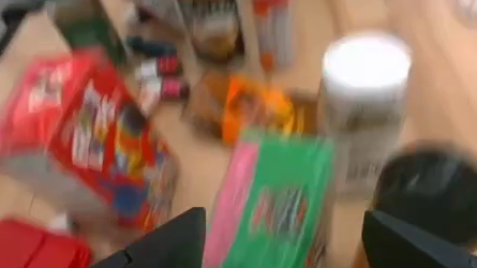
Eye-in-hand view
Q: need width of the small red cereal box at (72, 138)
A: It measures about 7.8 centimeters.
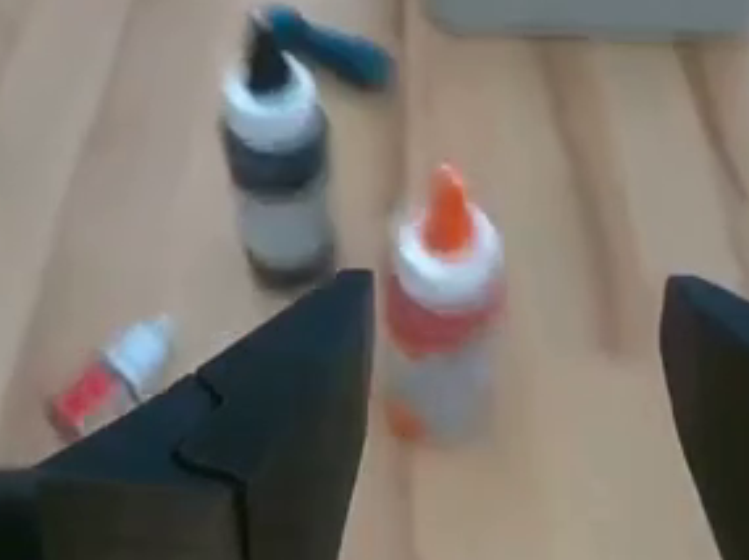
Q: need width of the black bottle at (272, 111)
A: It measures about 3.1 centimeters.
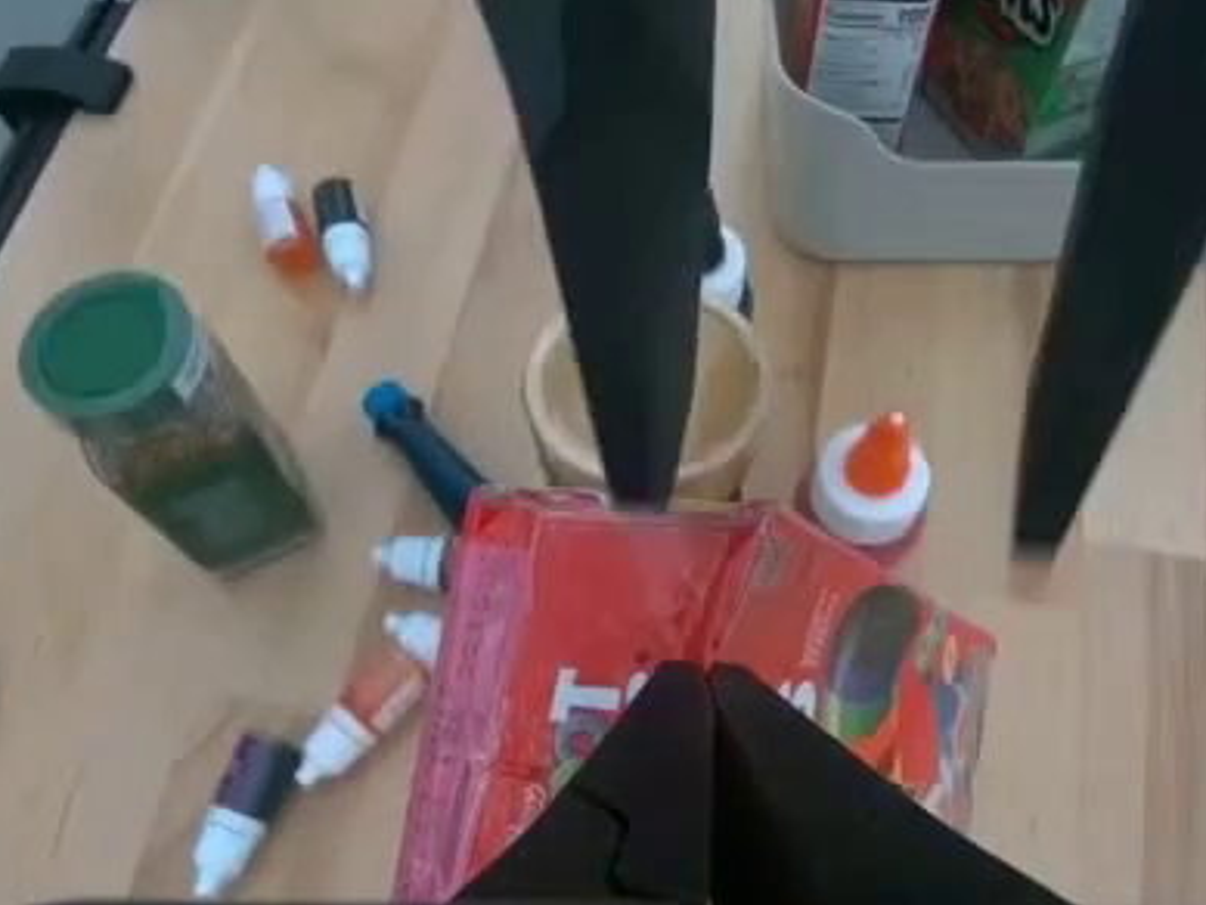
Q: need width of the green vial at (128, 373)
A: It measures about 4.6 centimeters.
